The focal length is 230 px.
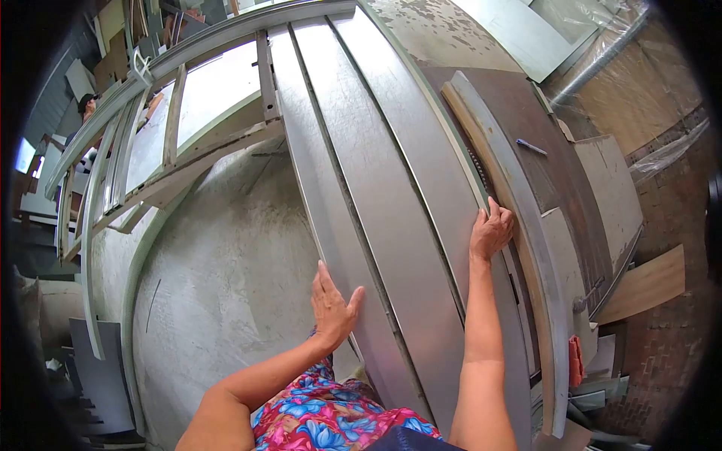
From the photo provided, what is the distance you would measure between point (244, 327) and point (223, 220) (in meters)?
0.624

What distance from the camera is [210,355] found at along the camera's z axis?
94.2cm

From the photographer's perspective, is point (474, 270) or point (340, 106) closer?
point (474, 270)

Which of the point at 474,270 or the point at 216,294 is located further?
the point at 216,294

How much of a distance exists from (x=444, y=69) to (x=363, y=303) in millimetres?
678

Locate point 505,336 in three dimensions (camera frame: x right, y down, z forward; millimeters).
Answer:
(329, 262, 443)

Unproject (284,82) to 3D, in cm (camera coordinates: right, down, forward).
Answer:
(-22.3, -38.3, 50.1)

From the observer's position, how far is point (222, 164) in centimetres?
121.6

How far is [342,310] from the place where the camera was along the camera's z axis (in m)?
0.387

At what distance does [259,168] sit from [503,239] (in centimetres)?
130.7

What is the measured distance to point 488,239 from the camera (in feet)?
1.387

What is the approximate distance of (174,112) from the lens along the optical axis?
0.473 m

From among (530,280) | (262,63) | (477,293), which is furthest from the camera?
(262,63)

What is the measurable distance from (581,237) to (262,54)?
3.878 feet

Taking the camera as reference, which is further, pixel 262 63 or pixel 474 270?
pixel 262 63

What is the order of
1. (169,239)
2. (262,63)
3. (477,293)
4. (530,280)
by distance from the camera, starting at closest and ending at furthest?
(477,293) < (530,280) < (262,63) < (169,239)

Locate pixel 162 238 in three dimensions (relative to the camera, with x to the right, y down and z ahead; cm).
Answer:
(-128.0, 7.1, 102.1)

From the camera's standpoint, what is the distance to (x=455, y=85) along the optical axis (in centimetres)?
49.6

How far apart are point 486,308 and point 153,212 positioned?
1615 mm

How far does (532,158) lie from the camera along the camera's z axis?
547 mm

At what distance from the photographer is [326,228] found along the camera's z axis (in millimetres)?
447

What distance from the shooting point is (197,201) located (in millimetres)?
1146

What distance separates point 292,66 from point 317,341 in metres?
0.677
